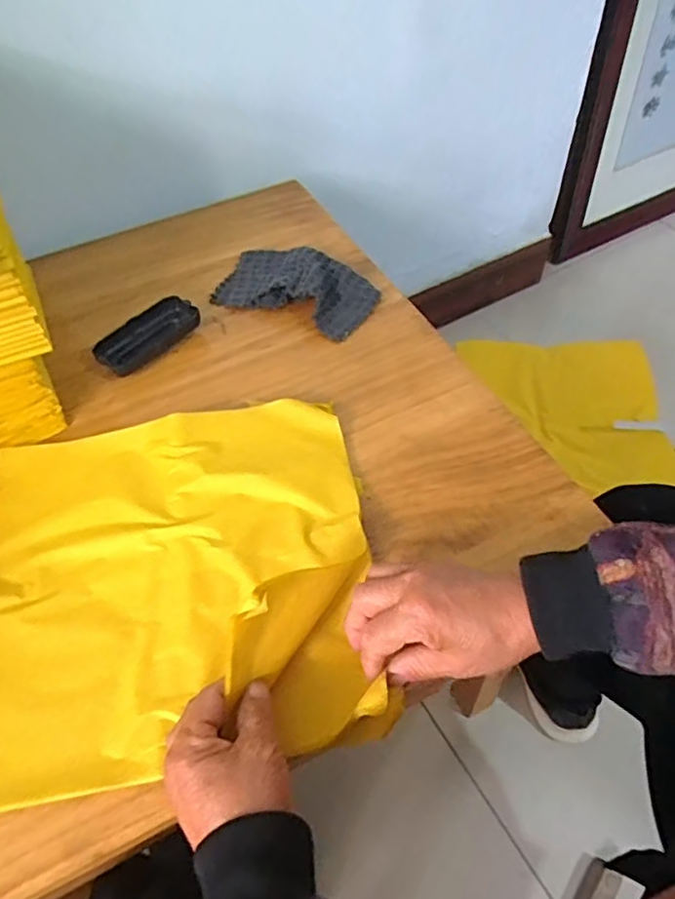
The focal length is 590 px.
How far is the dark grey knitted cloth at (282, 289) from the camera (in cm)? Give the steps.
Edges: (234, 267), (374, 310)
Actual size ≈ 16.4 cm
Apparent size = √((374 - 234)² + (310 - 267)²) = 146 px
Depth = focal length × actual size / apparent size = 590 × 16.4 / 146 = 66.3 cm
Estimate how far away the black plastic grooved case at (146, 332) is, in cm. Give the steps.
Edges: (103, 366), (193, 305)
Actual size ≈ 11.4 cm
Apparent size = √((193 - 103)² + (366 - 305)²) = 109 px
Depth = focal length × actual size / apparent size = 590 × 11.4 / 109 = 61.7 cm
